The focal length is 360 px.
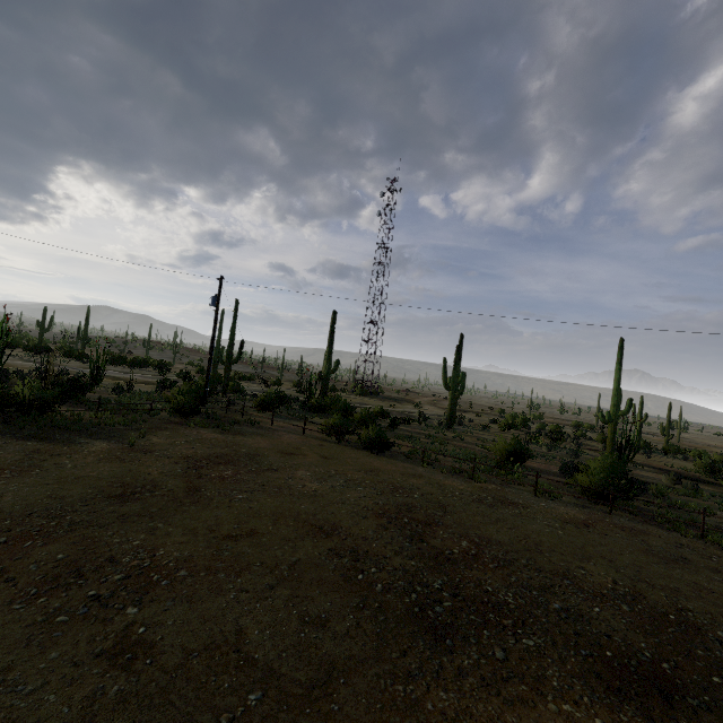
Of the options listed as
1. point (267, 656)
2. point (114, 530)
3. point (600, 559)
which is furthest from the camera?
point (600, 559)

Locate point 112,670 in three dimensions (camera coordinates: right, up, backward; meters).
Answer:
(-2.87, -3.56, -4.17)

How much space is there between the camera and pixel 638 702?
475 centimetres

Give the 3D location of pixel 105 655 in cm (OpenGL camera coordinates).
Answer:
(-309, -356, -437)

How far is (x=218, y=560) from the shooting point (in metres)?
6.63

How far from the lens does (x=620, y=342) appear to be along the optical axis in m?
30.3

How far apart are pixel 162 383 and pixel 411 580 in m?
31.4

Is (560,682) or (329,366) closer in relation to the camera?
(560,682)

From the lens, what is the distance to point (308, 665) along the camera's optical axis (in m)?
4.58

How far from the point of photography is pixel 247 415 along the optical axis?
1003 inches

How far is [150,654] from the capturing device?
14.7 feet

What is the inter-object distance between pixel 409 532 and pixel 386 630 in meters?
3.67

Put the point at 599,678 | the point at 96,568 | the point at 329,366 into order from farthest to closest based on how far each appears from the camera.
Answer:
the point at 329,366 > the point at 96,568 > the point at 599,678

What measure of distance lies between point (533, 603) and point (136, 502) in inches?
354

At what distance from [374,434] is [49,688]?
1596cm

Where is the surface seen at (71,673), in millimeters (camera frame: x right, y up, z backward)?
(-3266, -3520, -4074)

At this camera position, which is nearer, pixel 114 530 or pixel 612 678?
pixel 612 678

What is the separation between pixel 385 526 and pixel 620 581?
524 centimetres

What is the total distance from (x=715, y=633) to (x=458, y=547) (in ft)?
14.9

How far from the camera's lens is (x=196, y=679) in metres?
4.20

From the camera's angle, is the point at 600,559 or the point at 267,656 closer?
the point at 267,656

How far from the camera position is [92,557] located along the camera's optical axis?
20.8 ft

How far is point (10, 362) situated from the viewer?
35.4m
